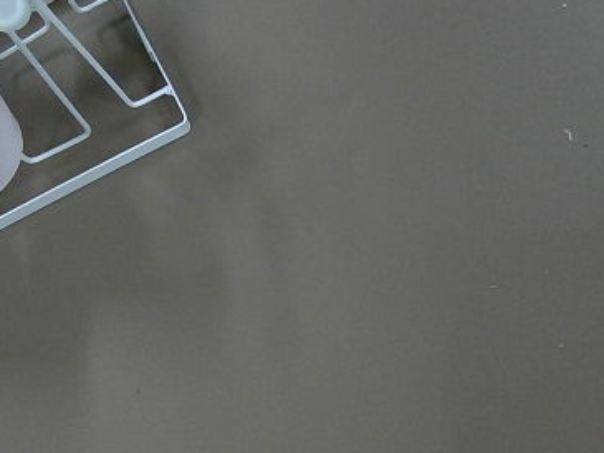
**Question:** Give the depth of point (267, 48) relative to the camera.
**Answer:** approx. 19.4 inches

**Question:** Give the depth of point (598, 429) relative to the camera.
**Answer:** approx. 16.7 inches

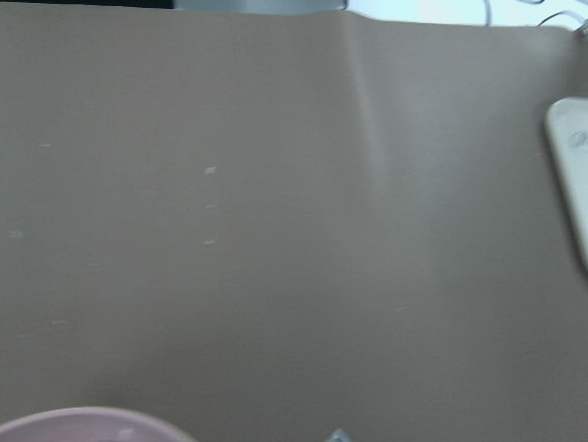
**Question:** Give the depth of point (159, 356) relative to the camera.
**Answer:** approx. 14.2 inches

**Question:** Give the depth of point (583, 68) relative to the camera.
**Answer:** approx. 22.5 inches

